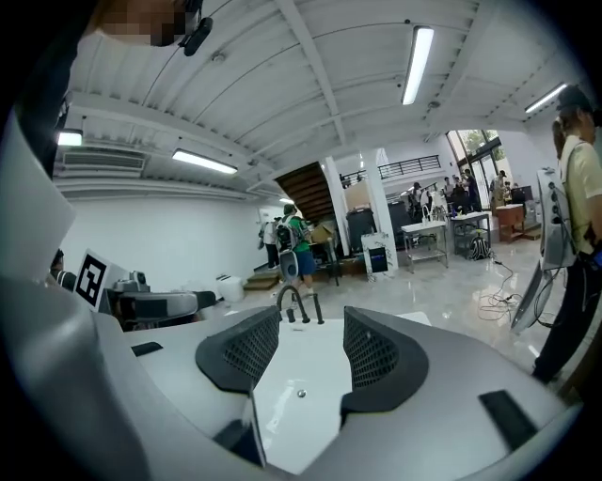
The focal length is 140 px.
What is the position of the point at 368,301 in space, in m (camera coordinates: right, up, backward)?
(0.852, -0.825, -1.838)

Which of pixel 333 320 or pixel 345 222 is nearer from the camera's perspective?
pixel 333 320

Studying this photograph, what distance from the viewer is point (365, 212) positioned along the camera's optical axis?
9.473ft

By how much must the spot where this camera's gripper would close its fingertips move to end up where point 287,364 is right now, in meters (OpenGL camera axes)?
(-0.088, -0.509, -0.431)

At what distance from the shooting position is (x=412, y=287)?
1.768 m

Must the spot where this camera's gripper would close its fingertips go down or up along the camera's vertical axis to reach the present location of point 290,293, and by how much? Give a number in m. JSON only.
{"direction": "down", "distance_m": 0.961}

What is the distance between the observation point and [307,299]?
2.360m

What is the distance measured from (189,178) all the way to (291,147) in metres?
2.347

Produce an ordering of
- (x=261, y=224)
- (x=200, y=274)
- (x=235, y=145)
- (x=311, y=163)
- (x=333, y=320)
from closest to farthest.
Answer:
(x=333, y=320) → (x=235, y=145) → (x=200, y=274) → (x=311, y=163) → (x=261, y=224)

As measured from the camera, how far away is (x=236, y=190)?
3.872 meters

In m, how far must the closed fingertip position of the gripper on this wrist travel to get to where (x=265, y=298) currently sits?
3.001

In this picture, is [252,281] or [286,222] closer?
[286,222]

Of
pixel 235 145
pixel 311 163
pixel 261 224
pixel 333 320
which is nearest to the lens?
pixel 333 320

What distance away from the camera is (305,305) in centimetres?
215.7

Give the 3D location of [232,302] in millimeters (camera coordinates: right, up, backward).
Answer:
(-1666, -1323, -2817)

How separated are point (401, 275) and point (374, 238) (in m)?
0.858

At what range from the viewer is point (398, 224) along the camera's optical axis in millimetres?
2691

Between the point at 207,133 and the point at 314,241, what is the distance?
2.716 m

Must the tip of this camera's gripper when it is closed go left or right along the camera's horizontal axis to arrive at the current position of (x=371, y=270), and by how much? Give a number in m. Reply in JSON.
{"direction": "right", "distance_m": 1.106}

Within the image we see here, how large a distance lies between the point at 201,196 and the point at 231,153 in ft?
4.868

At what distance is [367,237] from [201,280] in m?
3.511

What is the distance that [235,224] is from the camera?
12.715 feet

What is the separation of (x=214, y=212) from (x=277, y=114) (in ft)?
9.214

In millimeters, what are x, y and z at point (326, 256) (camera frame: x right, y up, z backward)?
(454, -318, -3341)

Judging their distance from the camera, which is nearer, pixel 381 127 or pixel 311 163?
pixel 381 127

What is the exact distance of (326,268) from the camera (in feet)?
9.054

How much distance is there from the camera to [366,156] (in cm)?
247.1
